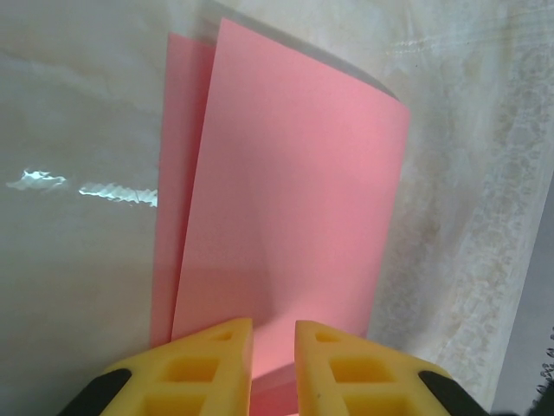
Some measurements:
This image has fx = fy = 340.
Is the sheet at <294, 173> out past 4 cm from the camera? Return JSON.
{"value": true}
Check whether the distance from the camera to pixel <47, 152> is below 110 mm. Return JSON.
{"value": true}
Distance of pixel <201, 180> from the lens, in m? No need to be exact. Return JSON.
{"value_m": 0.08}
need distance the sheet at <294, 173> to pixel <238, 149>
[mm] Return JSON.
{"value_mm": 21}
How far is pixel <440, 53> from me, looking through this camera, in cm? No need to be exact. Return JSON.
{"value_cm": 15}
